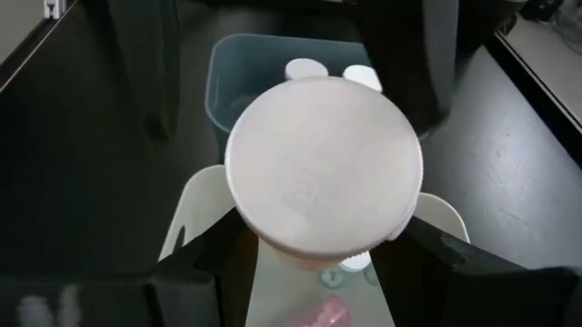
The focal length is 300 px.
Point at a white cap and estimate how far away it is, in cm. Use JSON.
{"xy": [324, 157], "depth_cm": 6.2}
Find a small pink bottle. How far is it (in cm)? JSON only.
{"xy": [332, 309], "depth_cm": 22.1}
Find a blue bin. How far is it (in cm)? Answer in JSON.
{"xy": [251, 57], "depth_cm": 33.1}
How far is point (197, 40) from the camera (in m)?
0.433
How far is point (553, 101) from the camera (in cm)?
41.9
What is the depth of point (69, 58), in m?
0.375
